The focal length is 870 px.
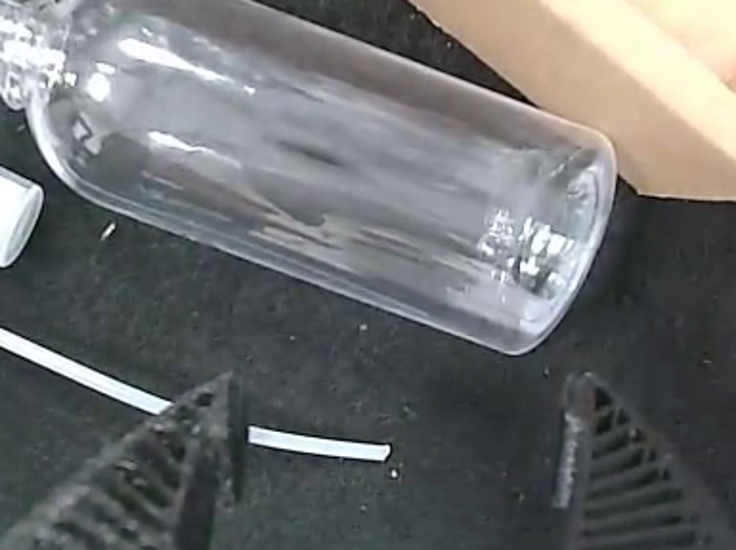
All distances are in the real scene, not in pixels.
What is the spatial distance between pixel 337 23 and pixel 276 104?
3.7 centimetres

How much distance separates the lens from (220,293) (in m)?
0.17

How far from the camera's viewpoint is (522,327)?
144mm

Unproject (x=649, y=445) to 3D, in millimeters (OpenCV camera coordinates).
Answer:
(36, 22, 114)

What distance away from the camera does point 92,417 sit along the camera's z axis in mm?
171

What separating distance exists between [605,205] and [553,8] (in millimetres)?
38

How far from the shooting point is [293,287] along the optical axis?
17.1 cm

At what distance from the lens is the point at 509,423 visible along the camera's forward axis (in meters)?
0.18

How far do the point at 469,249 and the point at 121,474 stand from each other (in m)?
0.06

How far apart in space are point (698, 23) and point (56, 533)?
14.4 centimetres

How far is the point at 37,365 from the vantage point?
0.17 m

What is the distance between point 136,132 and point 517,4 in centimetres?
6.0

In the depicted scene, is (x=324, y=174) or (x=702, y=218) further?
(x=702, y=218)

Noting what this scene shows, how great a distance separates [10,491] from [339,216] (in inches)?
3.61

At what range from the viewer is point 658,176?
0.15 meters

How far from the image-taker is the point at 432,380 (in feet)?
0.58

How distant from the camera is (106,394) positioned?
0.17m

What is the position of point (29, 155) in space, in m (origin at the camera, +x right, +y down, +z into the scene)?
(-0.065, -0.023, 0.165)

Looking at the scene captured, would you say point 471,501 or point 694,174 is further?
point 471,501

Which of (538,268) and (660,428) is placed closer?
(538,268)

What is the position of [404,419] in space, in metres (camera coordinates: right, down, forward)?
(0.007, 0.029, 0.176)
